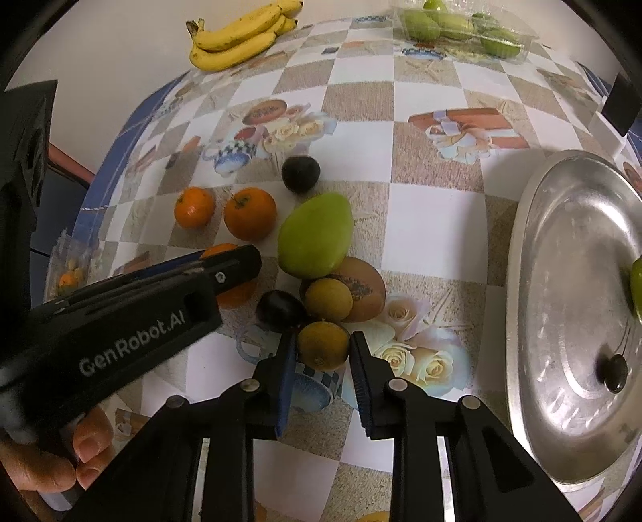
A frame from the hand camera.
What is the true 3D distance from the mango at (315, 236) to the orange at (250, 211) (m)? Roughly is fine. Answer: 0.05 m
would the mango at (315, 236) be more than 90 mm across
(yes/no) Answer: No
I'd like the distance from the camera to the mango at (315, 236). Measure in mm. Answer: 123 mm
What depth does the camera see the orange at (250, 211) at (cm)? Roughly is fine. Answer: 15 cm
